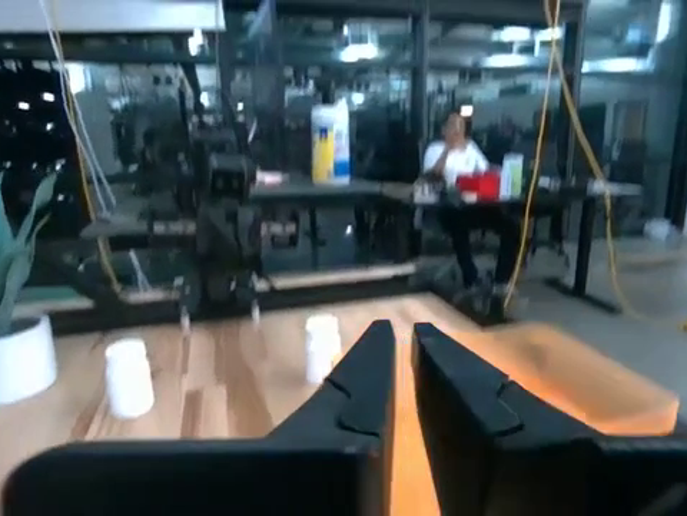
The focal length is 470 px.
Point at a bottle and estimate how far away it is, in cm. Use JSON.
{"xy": [129, 377], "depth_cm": 47.1}
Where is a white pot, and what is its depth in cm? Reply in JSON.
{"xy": [2, 367], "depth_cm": 49.3}
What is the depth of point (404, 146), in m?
3.707
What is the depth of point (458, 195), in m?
2.631
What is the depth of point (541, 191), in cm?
299.5
